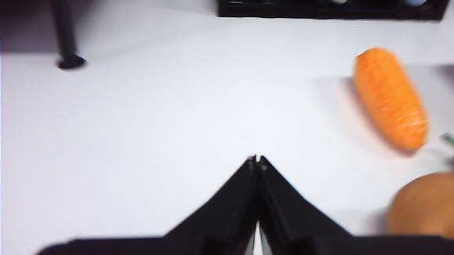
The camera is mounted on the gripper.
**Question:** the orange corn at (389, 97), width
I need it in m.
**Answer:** 0.045 m

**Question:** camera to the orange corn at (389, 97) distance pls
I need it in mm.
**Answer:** 325 mm, roughly.

